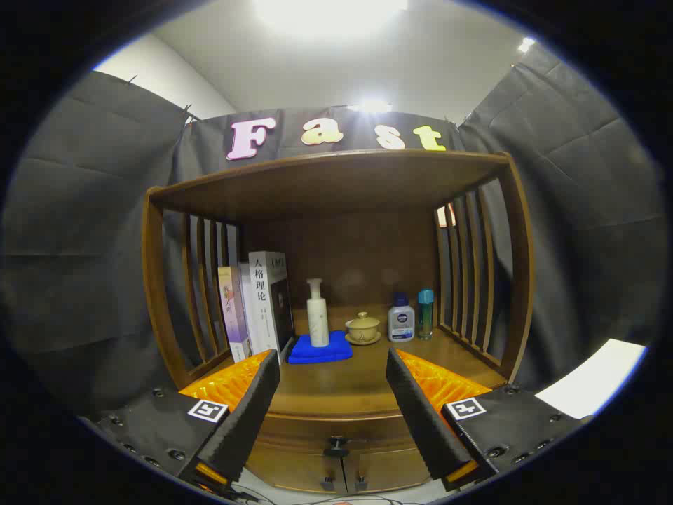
direct distance the blue cloth @ (323, 354)–point (347, 363) (metres) = 0.053
the white pump bottle @ (317, 313) camera distance (metres) = 0.478
viewer distance to the blue cloth @ (323, 354) (metres) = 0.422
point (289, 160) or point (359, 261) nearer camera = point (289, 160)
point (395, 145) z-depth (metres) = 1.336
